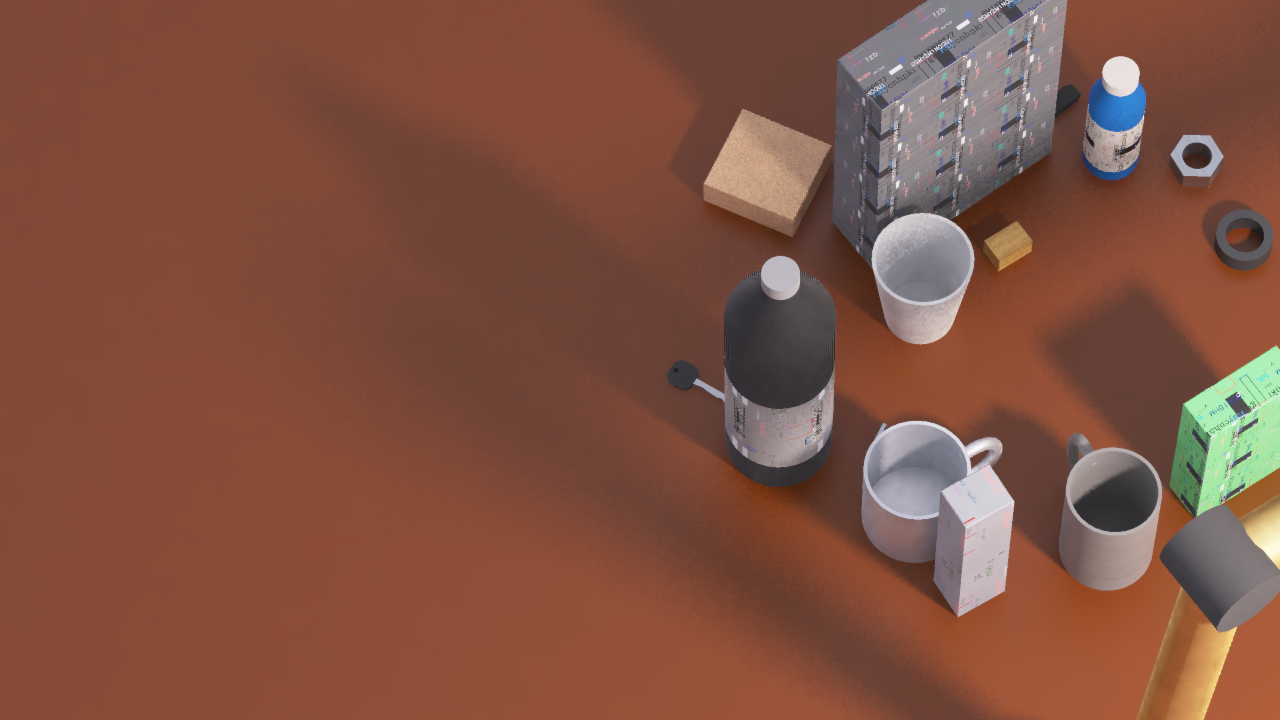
How far into the scene is the box seen at (943, 110), counting from the camera, in feet? Don't use digits.
Fifteen feet

Find the depth of the mug seen at (1108, 515). Give it in feet. Don't use digits.
Fifteen feet

what depth is the nut seen at (1197, 147) at
Give it in feet. Don't use digits.
Fifteen feet

i need the depth for the key seen at (689, 379)
Give it in feet. Don't use digits.
Fifteen feet

Estimate the true distance between the nut seen at (1197, 147) and the box seen at (943, 110). Give it in feet. Don't use digits.
One foot

